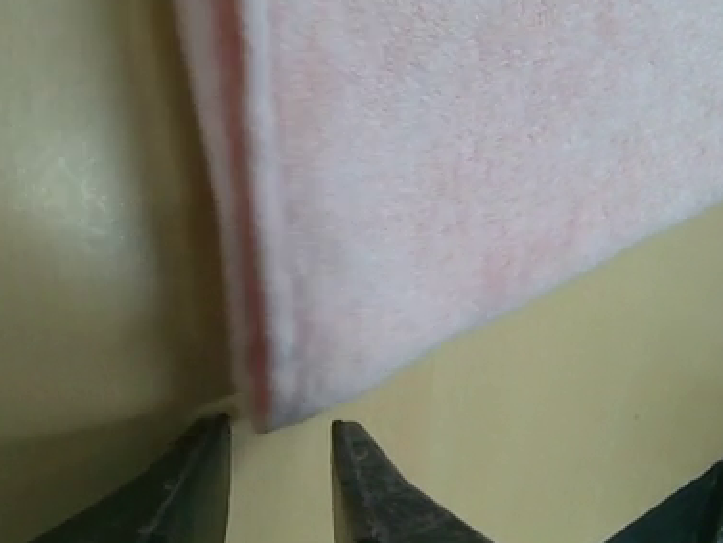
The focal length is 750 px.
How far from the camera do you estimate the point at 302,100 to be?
0.430 feet

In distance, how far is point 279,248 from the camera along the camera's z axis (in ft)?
0.443

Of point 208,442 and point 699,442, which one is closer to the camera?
point 208,442

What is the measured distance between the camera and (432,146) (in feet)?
0.507

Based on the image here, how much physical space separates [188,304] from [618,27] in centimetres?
11.9

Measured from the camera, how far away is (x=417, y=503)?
97 millimetres

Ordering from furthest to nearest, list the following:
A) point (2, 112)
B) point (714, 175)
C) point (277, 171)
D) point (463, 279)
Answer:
point (714, 175) → point (463, 279) → point (277, 171) → point (2, 112)

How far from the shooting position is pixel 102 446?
132 millimetres

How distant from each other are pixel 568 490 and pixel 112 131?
8.35 inches

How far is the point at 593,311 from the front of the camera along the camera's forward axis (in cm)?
23.4

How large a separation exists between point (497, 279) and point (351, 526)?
101mm

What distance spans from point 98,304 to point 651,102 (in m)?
0.150

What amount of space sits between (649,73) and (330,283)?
10.6 cm

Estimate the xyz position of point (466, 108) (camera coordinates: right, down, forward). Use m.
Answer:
(0.021, -0.033, 0.158)

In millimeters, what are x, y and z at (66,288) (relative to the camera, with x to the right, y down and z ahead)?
(-48, 3, 119)

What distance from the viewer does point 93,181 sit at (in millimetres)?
116

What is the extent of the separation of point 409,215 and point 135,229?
5.7 cm

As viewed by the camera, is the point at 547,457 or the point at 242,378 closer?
the point at 242,378

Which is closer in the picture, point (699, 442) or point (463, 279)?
point (463, 279)

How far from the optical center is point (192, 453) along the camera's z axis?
4.57 inches

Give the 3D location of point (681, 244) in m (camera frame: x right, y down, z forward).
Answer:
(0.106, -0.008, 0.258)

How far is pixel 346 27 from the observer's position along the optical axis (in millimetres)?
133

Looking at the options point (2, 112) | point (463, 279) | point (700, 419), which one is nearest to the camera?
point (2, 112)
